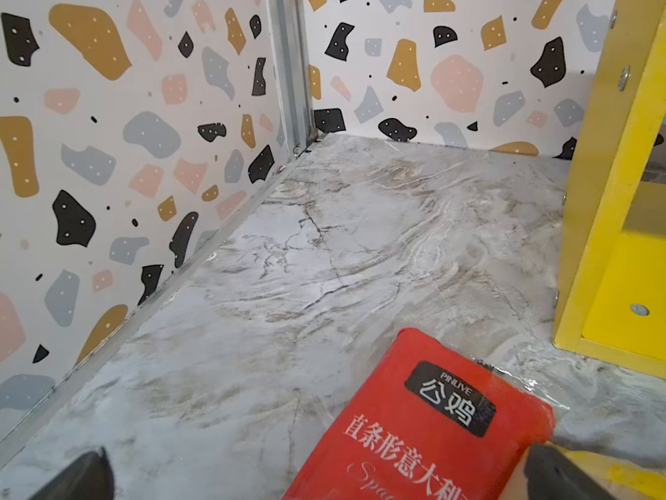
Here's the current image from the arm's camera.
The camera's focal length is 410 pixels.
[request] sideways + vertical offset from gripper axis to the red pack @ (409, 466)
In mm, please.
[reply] right by 38, down by 67
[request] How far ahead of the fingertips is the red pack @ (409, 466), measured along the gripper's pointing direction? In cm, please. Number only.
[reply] 5.2
